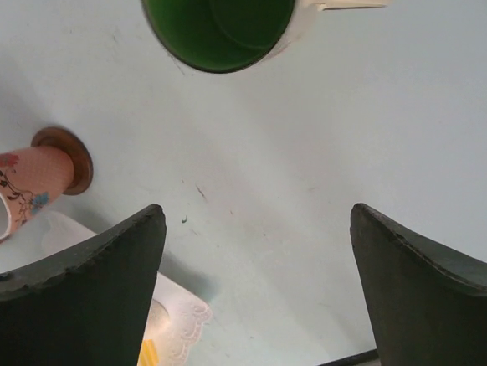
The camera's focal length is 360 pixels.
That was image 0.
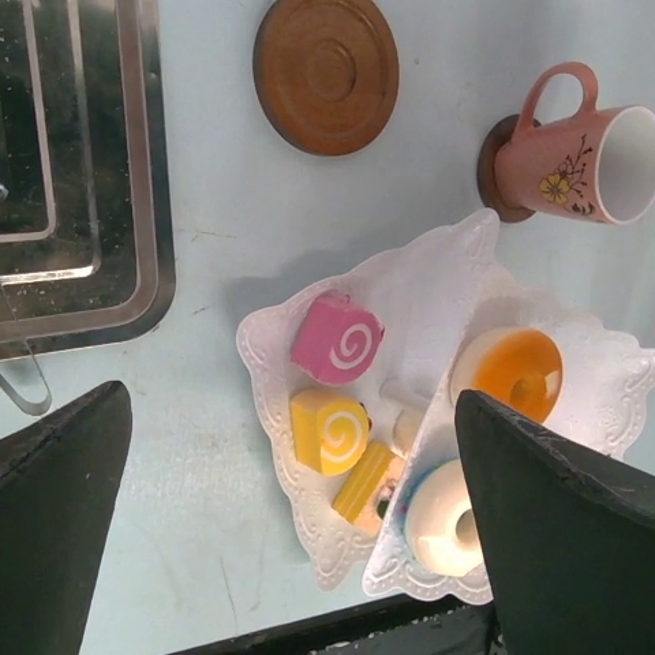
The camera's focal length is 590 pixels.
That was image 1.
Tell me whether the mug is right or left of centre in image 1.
right
